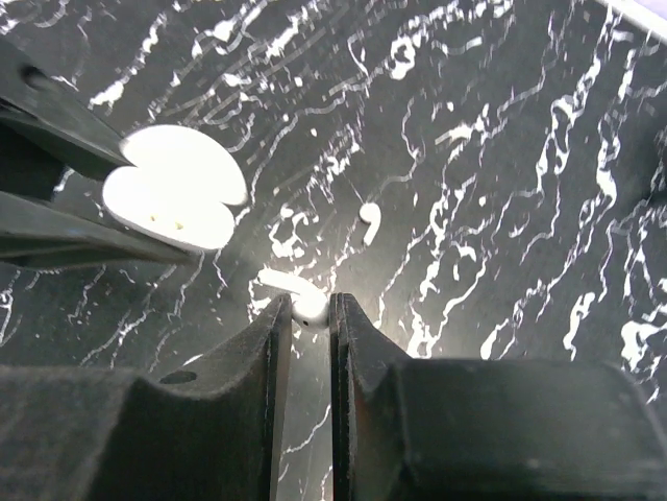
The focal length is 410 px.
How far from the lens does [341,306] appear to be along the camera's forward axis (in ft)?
0.413

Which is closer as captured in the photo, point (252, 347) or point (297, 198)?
point (252, 347)

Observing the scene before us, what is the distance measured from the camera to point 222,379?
2.83 inches

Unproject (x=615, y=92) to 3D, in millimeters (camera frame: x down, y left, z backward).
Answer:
(-155, -269, -388)

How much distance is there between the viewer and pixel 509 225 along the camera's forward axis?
350mm

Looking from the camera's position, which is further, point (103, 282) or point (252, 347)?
point (103, 282)

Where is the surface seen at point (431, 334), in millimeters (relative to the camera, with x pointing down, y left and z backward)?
(64, -78, -325)

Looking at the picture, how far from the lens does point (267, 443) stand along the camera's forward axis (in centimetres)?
7.7

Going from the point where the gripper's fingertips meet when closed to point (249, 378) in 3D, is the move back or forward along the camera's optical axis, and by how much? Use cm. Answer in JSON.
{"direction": "back", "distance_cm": 7.7}

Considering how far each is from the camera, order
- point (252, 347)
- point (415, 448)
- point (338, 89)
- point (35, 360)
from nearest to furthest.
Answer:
1. point (415, 448)
2. point (252, 347)
3. point (35, 360)
4. point (338, 89)

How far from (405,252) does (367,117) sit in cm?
12.2

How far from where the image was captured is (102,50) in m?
0.339

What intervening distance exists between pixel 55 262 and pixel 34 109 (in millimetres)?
68

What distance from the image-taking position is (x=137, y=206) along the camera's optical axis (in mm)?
153

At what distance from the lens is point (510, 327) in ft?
1.094

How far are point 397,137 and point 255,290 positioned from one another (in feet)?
0.580

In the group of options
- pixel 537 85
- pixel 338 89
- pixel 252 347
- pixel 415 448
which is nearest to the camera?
pixel 415 448

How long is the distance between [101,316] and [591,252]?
15.84 inches

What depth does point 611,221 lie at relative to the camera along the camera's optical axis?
1.186ft

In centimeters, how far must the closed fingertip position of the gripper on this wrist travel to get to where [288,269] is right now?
17.6

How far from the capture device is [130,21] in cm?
34.7

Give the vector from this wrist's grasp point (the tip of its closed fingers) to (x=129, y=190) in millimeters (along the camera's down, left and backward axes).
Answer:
(-41, 69, -3)

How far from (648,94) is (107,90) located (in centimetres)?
49.3

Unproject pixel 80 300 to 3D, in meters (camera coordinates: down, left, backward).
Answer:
(0.034, 0.188, -0.302)

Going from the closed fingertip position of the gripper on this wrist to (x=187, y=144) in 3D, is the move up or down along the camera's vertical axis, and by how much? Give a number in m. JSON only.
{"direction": "up", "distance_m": 0.058}

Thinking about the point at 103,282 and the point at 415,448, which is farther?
the point at 103,282

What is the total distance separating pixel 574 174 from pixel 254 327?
364 mm
